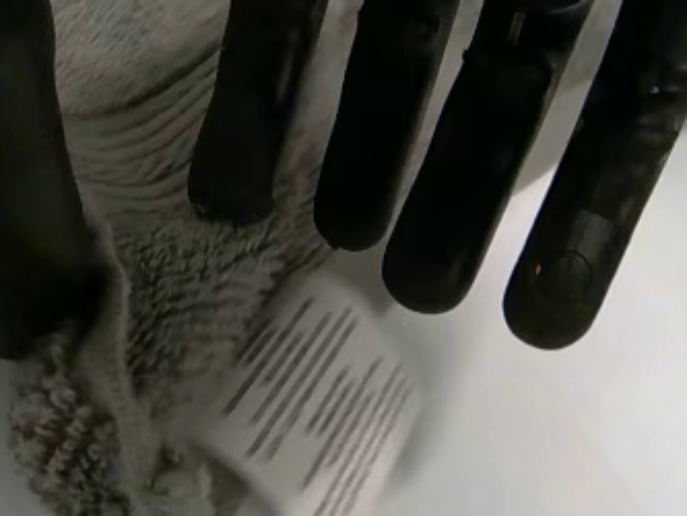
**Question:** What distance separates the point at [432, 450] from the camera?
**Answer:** 0.168 m

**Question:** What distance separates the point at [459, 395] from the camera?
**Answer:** 0.182 m

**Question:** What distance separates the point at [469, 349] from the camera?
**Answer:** 0.193 m

